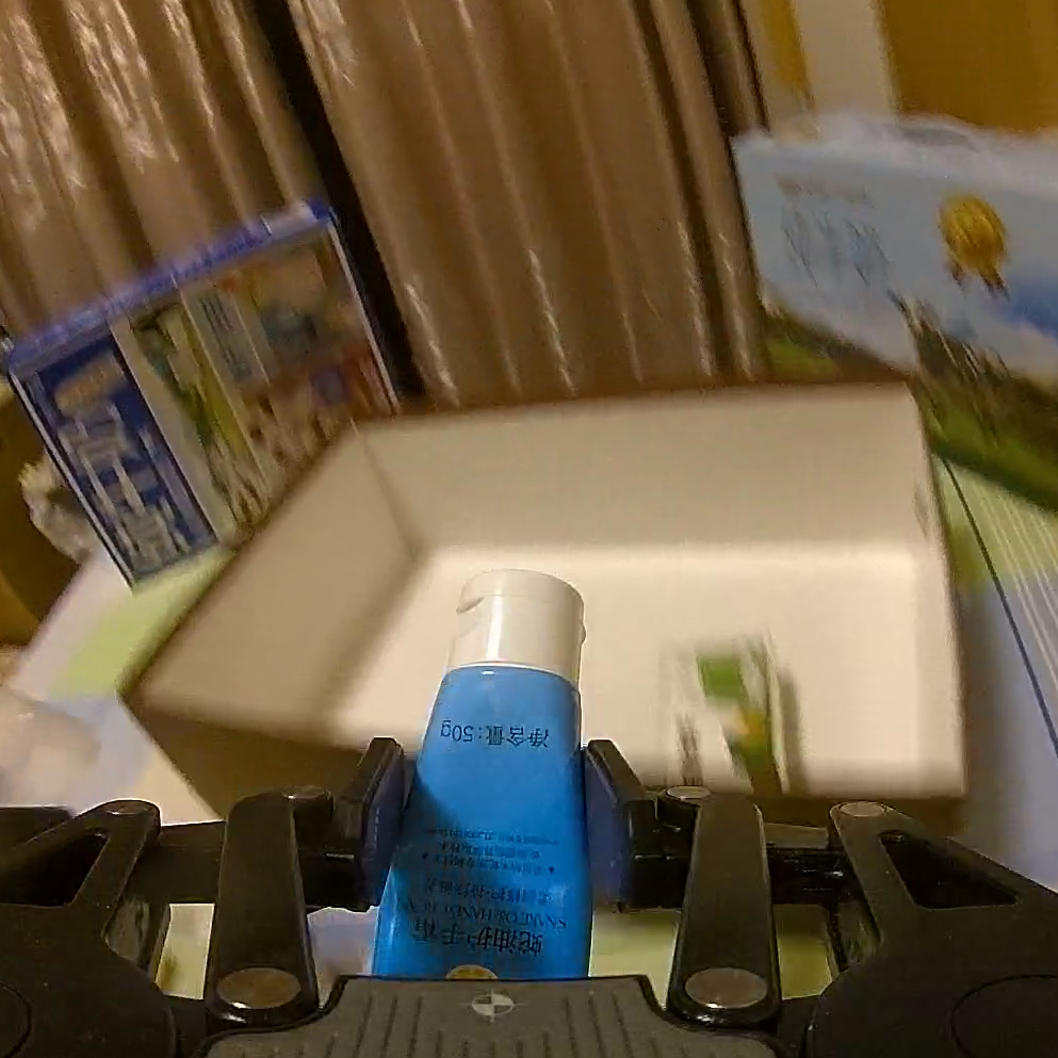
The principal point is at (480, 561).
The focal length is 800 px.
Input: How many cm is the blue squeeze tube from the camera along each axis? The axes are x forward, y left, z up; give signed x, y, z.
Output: (11.9, 0.0, -5.1)
